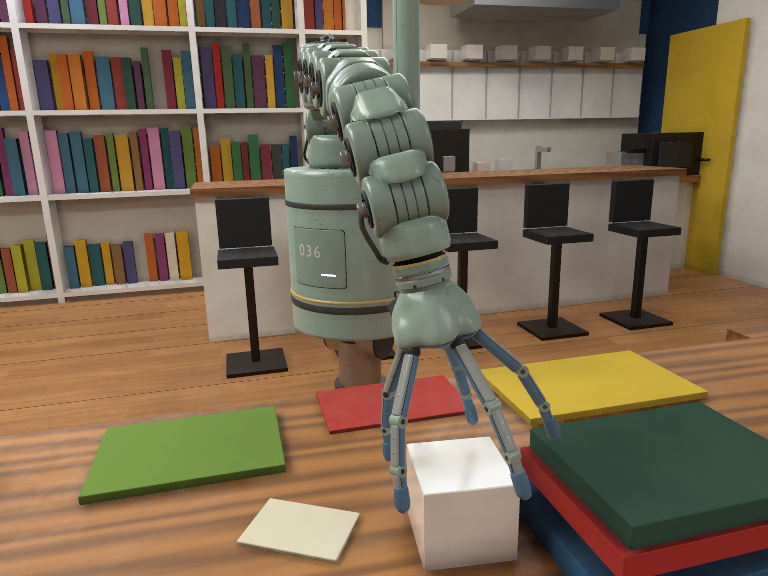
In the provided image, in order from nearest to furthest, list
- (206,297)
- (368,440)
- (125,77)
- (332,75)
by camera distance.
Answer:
1. (332,75)
2. (368,440)
3. (206,297)
4. (125,77)

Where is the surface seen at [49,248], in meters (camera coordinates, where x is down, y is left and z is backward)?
(-0.320, 2.714, -4.665)

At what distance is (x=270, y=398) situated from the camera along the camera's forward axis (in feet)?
9.67

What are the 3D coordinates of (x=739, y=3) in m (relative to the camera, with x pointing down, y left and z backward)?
(-2.365, -2.955, -4.780)

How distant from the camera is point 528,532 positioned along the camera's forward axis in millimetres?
712

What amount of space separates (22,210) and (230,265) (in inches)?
109.01

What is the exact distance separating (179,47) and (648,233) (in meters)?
3.89

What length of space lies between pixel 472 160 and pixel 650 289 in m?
2.17

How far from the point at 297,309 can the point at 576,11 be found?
488.8 cm

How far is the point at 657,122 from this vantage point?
6066 mm

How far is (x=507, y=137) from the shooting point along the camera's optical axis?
5.86 meters

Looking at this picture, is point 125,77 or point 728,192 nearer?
point 125,77

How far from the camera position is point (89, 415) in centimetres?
280.8

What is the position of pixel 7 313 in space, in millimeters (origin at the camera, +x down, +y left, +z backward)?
(201, 2968, -4533)

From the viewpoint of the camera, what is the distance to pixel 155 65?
4.72 meters

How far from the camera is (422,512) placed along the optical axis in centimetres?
63.9

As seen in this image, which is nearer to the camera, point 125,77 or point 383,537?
point 383,537

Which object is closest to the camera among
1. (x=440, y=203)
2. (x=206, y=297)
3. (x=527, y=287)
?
(x=440, y=203)

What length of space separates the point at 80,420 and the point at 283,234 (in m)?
1.61

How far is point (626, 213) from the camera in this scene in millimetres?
3945

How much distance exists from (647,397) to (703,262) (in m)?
4.95

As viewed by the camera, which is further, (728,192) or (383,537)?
(728,192)

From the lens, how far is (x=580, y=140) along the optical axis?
6.08 m
